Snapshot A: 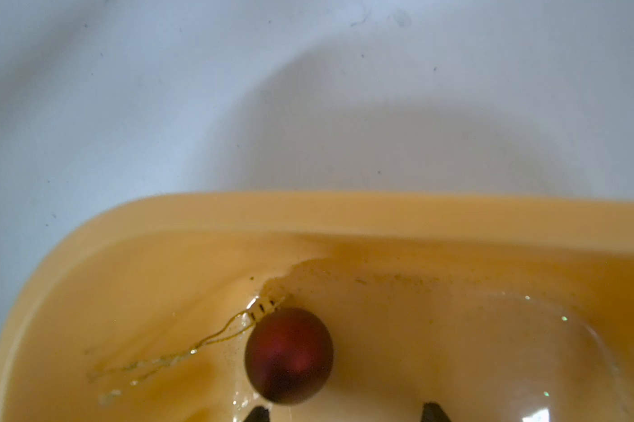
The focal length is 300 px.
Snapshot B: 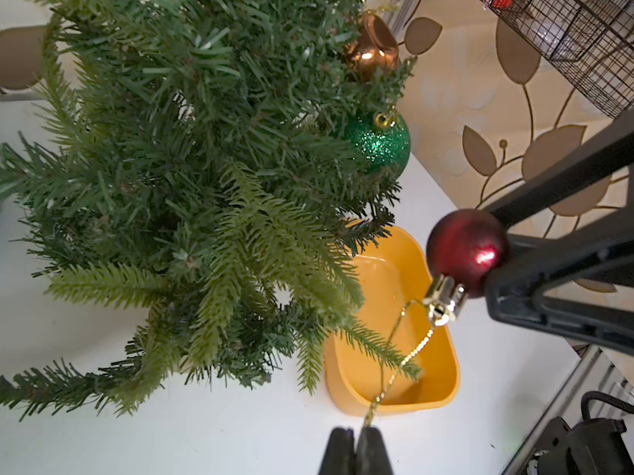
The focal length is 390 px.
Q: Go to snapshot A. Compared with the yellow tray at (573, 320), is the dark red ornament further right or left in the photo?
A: Left
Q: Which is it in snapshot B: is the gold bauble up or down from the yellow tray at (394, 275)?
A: Up
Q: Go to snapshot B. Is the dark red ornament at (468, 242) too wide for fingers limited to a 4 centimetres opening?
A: No
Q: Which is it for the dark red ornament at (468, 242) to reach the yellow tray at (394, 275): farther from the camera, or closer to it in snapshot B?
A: Farther
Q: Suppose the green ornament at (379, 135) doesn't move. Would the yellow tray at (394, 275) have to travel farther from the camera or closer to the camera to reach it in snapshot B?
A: Closer
